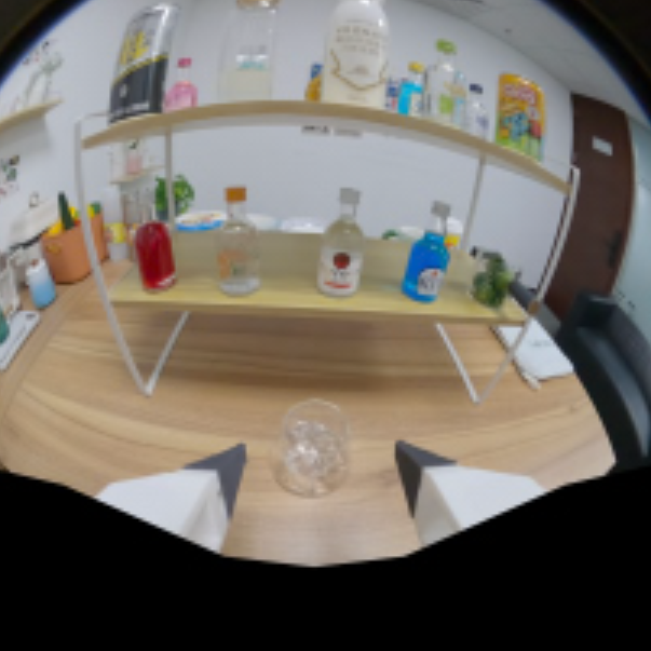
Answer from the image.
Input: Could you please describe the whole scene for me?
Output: A wooden table holds a two-tier shelf with a white frame, stocked with bottles and other containers in various colours. A clear glass stands on the table in front of it, near the open gripper. A dark door and a black chair can be seen on the right side of the room.
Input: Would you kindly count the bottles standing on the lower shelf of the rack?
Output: There are four bottles on the lower shelf.
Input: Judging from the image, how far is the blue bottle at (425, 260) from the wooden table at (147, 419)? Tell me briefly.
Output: Approximately 15 inches.
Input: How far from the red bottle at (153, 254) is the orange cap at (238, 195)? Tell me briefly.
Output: Roughly 4 inches in a straight line.
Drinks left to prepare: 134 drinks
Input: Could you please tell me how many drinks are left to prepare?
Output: There are 134 drinks left to prepare.
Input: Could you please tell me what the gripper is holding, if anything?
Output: The gripper isn't holding anything; its jaws are open.
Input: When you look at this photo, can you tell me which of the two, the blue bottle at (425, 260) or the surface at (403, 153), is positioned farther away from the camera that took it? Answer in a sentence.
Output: The surface at (403, 153) is deeper.
